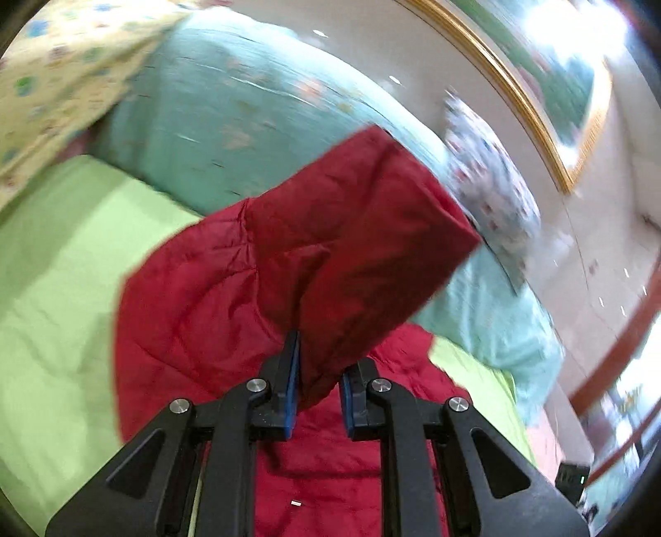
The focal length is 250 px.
Q1. Is the spot at pixel x=116, y=146 or the spot at pixel x=438, y=432 the nearer one?
A1. The spot at pixel x=438, y=432.

Q2. What's the range from the camera to the spot at pixel x=412, y=131?
A2. 392 mm.

Q3. Say whether the spot at pixel x=398, y=291 is located less than 50 mm from the camera that shot this. Reply YES or NO.
A3. NO.

Q4. Say the depth of the spot at pixel x=485, y=143.
A4. 448 mm.

Q5. depth of the spot at pixel x=297, y=390
A5. 92 mm.

